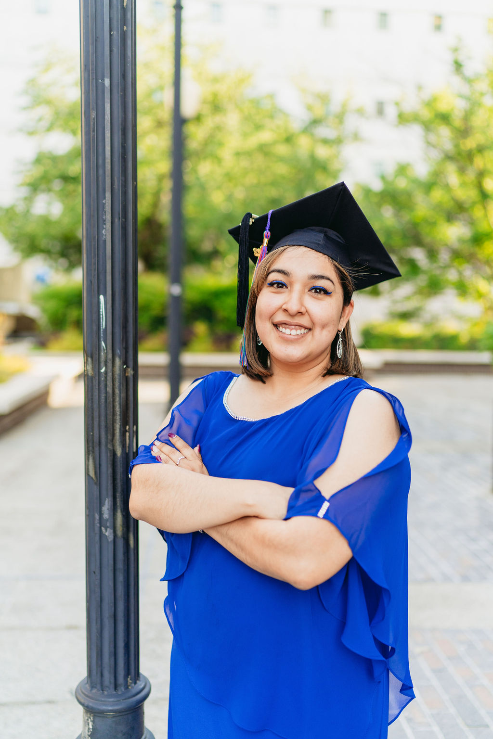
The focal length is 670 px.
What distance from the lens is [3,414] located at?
8.46 meters

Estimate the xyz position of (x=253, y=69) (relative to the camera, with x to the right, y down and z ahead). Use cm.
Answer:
(19, -832, 1858)

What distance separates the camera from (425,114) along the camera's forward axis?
10.4 metres

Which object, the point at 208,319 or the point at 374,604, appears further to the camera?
the point at 208,319

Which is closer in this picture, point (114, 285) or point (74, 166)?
point (114, 285)

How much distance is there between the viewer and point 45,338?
16.3 m

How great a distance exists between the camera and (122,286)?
2.14m

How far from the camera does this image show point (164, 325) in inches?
648

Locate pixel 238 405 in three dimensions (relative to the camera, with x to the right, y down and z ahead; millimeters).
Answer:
(-23, 105, 1932)

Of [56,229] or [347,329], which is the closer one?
[347,329]

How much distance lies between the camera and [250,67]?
18625 millimetres

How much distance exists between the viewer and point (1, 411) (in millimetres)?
8375

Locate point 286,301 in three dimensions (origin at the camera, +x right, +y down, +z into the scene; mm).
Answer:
(106, -181, 1782)

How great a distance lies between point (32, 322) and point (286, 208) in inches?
774

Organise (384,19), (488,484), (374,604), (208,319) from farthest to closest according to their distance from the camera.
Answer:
(384,19), (208,319), (488,484), (374,604)

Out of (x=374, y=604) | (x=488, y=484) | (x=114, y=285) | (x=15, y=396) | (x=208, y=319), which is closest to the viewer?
(x=374, y=604)

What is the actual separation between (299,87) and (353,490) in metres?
16.4

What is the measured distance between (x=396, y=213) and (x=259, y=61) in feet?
27.8

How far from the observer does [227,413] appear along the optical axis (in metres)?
1.92

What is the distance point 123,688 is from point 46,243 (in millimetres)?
19382

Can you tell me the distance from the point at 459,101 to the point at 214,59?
10.4 m

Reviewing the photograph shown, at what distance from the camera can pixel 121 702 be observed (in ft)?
7.61

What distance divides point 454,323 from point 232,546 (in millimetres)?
17515
